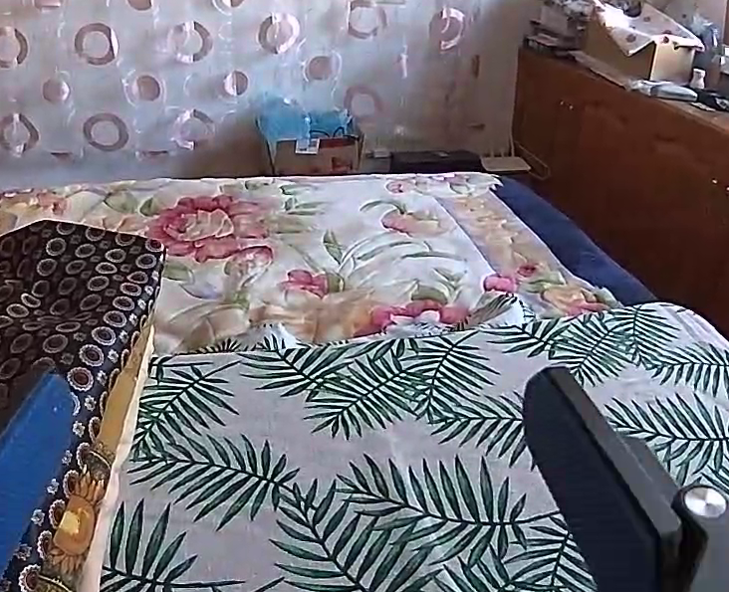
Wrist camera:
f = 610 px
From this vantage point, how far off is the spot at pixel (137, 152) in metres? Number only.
1.95
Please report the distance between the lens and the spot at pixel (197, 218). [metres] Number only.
1.26
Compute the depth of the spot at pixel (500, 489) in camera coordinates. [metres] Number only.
0.37
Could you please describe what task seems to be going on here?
The gripper seems to be handling or arranging patterned fabrics on a bed.
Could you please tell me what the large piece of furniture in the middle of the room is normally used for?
Sleeping or resting
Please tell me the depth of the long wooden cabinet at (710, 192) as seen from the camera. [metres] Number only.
1.43
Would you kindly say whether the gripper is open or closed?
Open
